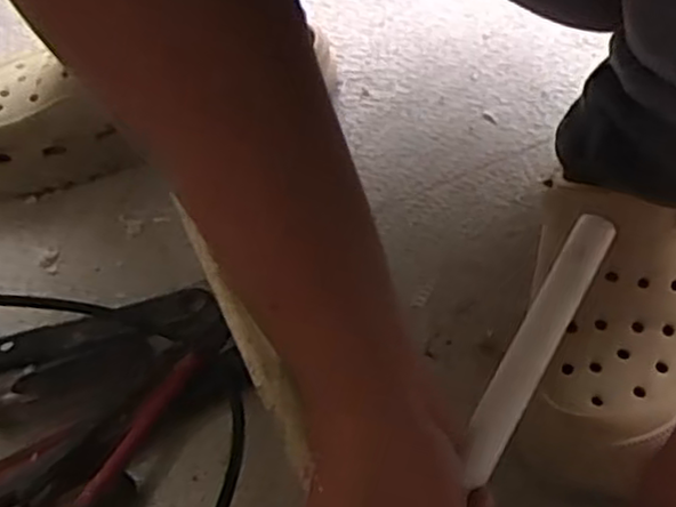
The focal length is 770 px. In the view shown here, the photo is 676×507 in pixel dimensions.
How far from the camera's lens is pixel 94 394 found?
47.4 cm

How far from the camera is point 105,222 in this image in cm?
58.6

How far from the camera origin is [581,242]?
0.384 m

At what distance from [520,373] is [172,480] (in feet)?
0.711

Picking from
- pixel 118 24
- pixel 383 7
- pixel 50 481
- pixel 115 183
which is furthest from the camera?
pixel 383 7

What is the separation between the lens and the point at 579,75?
60.7 cm

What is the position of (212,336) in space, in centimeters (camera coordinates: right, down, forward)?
(-7.3, 5.1, 47.8)

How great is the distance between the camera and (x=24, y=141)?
0.588 meters

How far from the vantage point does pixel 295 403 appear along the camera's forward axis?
1.404 ft

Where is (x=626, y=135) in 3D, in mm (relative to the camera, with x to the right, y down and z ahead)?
(143, -58, 379)

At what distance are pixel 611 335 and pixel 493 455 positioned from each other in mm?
104

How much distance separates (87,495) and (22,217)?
0.258 meters

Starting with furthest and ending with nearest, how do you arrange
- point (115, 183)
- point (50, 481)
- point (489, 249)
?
point (115, 183) > point (489, 249) > point (50, 481)

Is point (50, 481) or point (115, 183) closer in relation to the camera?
point (50, 481)

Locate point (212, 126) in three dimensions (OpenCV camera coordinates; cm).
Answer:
(-4.4, -4.5, 30.5)

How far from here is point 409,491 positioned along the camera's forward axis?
302mm

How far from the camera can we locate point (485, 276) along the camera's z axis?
503mm

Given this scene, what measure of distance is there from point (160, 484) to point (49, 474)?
57mm

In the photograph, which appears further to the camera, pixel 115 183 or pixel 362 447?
pixel 115 183

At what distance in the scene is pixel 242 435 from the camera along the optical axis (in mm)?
436

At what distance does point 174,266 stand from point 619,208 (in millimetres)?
302
